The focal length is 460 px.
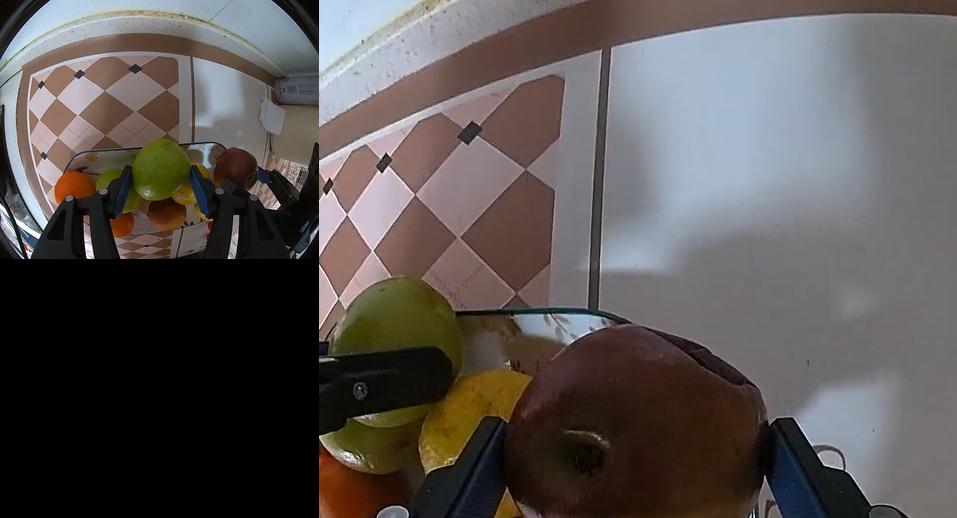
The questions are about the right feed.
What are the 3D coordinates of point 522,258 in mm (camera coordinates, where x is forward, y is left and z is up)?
(206, 53, 1)

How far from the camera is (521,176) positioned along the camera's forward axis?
0.215 meters

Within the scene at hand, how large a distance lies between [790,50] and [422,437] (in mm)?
206

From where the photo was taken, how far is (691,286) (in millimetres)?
172

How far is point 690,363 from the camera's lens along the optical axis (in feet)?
0.316

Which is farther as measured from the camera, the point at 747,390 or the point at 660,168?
the point at 660,168

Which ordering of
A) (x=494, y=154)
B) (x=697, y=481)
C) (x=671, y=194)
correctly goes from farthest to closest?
1. (x=494, y=154)
2. (x=671, y=194)
3. (x=697, y=481)

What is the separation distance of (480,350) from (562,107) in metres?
0.119

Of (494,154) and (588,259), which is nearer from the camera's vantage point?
(588,259)

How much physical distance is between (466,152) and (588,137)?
0.258ft

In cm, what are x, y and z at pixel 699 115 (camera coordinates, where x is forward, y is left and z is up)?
(18.3, -2.5, 6.0)

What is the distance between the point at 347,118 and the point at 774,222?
1.074 ft

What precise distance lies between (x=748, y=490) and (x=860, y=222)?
105 mm

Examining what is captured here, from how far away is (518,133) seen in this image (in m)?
0.220

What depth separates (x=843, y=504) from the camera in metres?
0.068

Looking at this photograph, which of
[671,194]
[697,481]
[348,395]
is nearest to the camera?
[697,481]

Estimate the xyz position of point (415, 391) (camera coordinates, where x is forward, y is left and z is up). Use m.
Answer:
(0.129, 0.071, -0.041)

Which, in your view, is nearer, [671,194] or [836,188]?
[836,188]

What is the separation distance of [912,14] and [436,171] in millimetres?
256

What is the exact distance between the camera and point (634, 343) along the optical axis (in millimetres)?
100

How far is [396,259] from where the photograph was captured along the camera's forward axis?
0.807ft

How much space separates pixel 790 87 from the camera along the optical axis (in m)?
0.169

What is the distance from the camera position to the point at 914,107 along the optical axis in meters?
0.147
